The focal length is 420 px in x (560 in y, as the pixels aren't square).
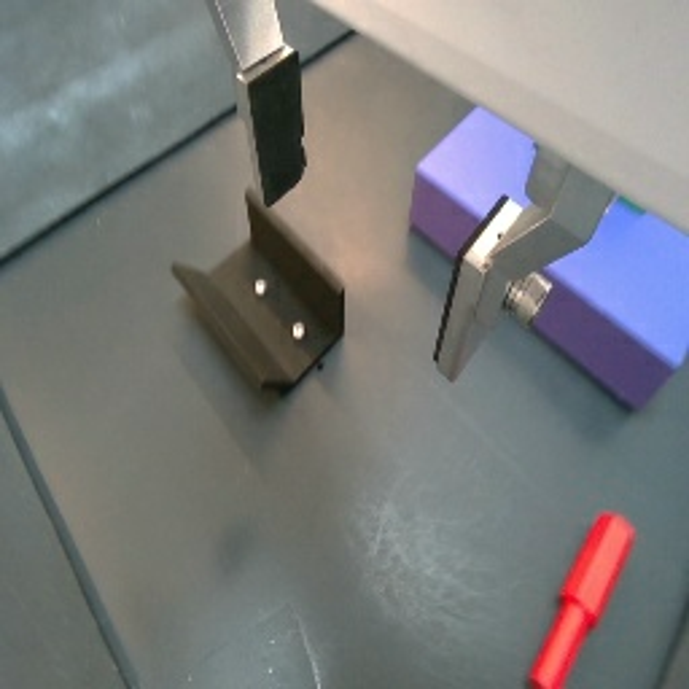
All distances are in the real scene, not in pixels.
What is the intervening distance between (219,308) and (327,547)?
16.4 cm

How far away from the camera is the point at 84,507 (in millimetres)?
296

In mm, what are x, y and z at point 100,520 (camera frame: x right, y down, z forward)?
(-165, 93, 292)

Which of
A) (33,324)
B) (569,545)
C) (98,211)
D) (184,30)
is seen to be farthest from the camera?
(184,30)

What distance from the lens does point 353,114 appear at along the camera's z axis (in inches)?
19.66

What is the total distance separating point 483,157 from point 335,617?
1.034 ft

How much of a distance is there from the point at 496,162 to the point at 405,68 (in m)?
0.226

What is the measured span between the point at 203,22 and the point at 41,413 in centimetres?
35.9

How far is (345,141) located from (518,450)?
0.311 metres

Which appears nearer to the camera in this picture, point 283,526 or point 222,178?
point 283,526

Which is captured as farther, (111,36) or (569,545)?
(111,36)

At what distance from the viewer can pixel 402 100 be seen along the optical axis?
0.512 m

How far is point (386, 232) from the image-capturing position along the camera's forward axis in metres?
0.415

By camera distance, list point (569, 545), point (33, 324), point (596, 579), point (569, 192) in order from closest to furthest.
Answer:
point (569, 192), point (596, 579), point (569, 545), point (33, 324)

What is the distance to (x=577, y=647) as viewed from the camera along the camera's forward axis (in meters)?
0.248

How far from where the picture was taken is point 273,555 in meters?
0.283

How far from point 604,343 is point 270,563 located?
27.6 cm

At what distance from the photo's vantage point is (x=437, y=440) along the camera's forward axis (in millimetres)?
320

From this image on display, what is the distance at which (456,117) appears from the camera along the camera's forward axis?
499 millimetres

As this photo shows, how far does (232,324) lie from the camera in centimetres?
33.3

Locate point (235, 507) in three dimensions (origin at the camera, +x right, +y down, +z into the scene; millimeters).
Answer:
(-72, 87, 297)

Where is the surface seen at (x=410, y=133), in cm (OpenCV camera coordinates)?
(8.5, -18.3, 48.5)

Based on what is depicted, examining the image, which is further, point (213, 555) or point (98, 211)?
point (98, 211)
